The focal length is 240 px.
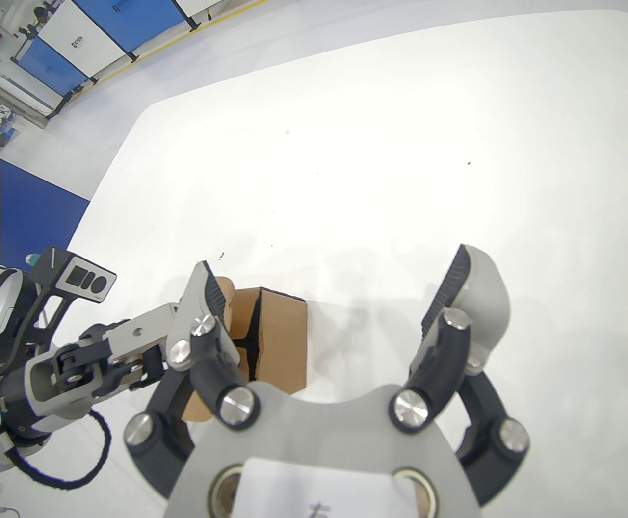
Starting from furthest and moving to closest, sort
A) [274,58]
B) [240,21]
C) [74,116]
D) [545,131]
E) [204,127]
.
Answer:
1. [74,116]
2. [240,21]
3. [274,58]
4. [204,127]
5. [545,131]

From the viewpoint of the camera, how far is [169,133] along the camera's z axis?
499 millimetres

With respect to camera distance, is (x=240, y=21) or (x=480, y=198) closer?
(x=480, y=198)

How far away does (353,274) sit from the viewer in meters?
0.242

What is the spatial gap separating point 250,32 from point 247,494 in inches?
125.90

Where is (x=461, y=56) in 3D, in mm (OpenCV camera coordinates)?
(185, -257, 299)

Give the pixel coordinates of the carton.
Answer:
[274, 338]

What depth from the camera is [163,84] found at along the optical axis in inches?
101.28

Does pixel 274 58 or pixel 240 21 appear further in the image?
pixel 240 21

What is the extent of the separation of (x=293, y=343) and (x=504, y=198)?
237 mm

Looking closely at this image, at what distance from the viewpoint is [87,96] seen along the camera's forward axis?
12.541 ft

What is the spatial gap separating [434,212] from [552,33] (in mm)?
293

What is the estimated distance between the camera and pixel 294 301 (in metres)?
0.223

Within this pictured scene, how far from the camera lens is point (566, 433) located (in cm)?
14.8

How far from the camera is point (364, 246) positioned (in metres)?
0.249

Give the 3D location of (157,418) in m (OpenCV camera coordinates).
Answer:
(-0.048, 0.049, 0.064)

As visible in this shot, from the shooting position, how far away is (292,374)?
200mm

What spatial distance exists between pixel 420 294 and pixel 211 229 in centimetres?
28.8
